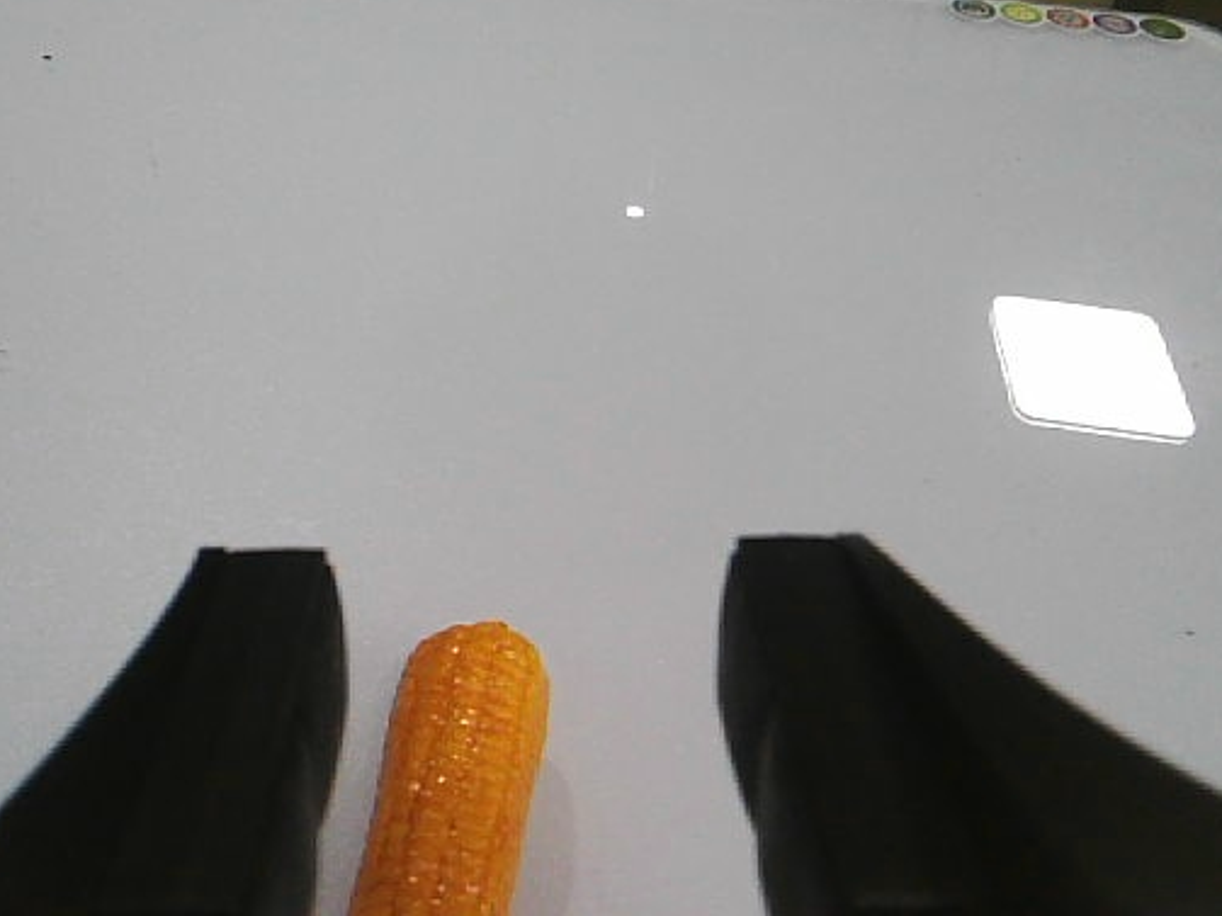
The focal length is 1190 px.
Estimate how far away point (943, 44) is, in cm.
70.2
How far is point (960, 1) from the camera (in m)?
0.738
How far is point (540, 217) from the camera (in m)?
0.558
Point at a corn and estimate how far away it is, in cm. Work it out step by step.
Location: (448, 773)
Edges: (385, 759), (533, 791)
Apparent span = √((533 − 385)² + (791 − 759)²) = 151 px
True span ≈ 4.0 cm
Depth = focal length × true span / apparent span = 1190 × 4.0 / 151 = 31.5 cm
